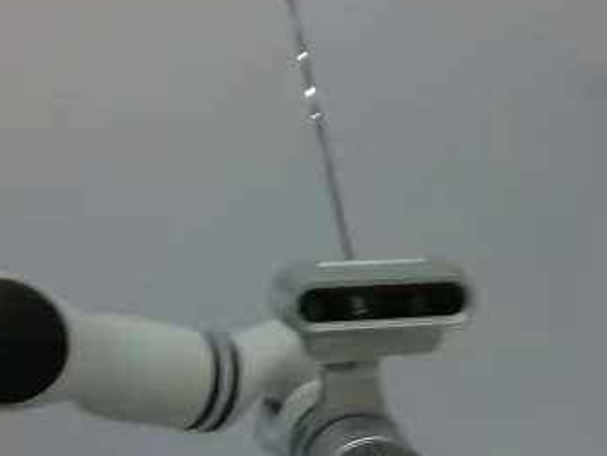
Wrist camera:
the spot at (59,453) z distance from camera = 35.1 inches
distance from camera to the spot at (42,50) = 35.4 inches
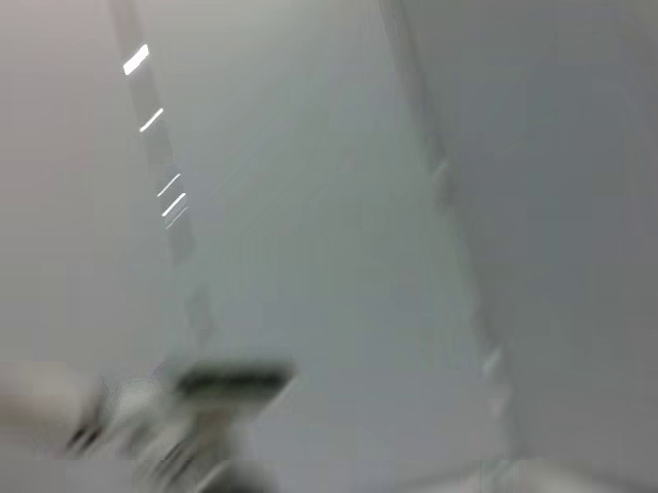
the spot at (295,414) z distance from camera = 33.1 inches
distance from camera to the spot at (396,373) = 33.9 inches
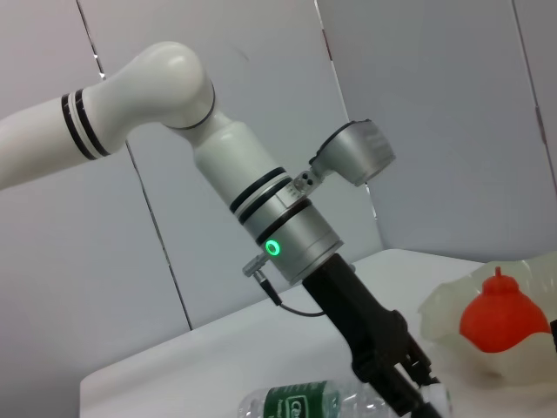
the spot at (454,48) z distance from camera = 28.1 inches
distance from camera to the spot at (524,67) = 24.7 inches
